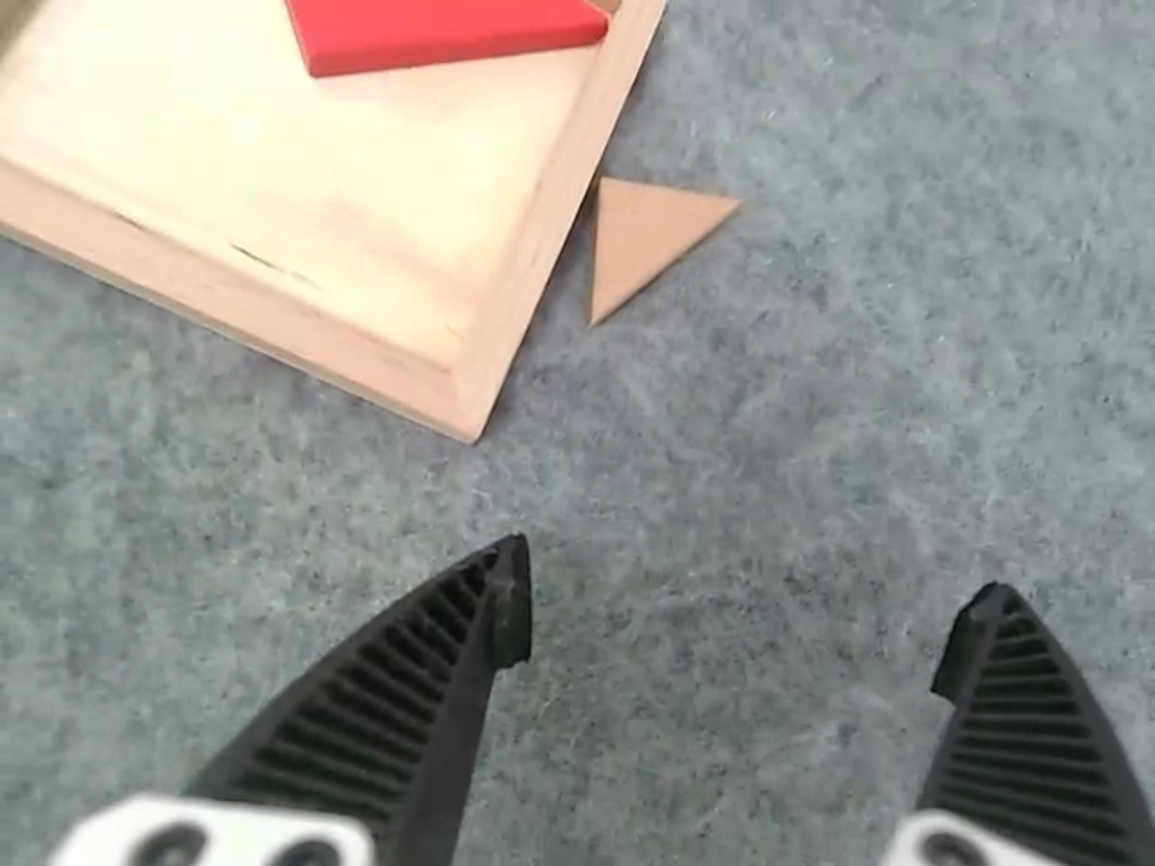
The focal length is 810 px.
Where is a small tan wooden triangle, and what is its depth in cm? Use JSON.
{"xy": [652, 224], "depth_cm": 18.9}
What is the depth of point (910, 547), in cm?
20.7
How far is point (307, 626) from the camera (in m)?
0.159
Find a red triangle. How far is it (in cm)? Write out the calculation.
Position in the image: (347, 36)
Edge pixels: (298, 38), (600, 38)
Size in the image = 600 - 298 = 302 px
Actual size ~ 6.7 cm
Depth = focal length * actual size / size in the image = 810 * 6.7 / 302 = 18.0 cm
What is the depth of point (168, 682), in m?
0.150
